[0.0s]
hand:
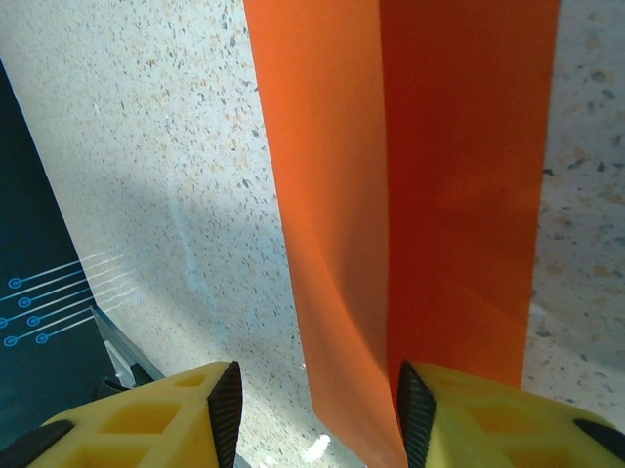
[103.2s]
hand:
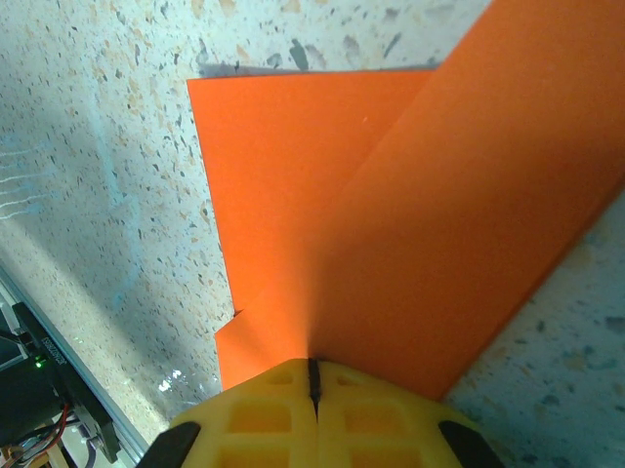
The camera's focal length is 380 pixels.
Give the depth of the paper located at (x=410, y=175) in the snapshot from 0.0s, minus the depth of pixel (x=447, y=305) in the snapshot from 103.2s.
38 mm.

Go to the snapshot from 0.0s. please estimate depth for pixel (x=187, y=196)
226 mm.

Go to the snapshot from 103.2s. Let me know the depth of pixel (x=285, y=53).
65 mm.

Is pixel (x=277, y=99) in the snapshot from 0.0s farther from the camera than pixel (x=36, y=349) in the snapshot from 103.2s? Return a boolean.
False

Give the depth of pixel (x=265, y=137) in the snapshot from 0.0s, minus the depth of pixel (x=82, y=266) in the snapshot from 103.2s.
-49 mm.

